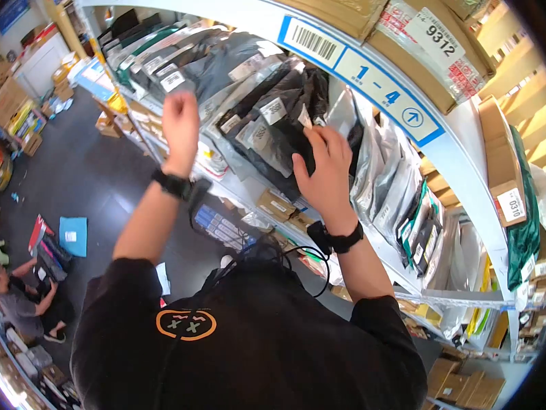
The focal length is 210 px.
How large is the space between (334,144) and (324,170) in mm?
46

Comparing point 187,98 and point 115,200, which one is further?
point 115,200

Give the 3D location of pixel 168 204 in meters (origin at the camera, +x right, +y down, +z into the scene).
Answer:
(-0.172, 0.000, 0.315)

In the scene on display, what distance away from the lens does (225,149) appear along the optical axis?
481mm

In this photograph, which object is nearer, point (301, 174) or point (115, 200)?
point (301, 174)

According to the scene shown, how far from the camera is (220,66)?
0.469 metres

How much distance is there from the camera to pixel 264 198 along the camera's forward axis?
29.33 inches

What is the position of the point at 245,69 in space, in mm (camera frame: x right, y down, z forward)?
(-67, -371, 483)

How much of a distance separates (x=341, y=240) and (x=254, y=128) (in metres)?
0.289

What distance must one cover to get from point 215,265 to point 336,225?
1.135 meters

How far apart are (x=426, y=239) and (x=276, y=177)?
20.49 inches

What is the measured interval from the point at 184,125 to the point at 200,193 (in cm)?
13.0

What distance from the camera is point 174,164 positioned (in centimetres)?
31.3

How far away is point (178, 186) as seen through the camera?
0.328 m

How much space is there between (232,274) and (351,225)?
297mm

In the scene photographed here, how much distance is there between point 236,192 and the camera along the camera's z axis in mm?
871

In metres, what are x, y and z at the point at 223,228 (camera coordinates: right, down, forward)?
(-0.331, 0.157, 1.384)

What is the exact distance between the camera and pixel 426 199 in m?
0.582

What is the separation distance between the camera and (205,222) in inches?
53.86

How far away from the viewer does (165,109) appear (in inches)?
11.76
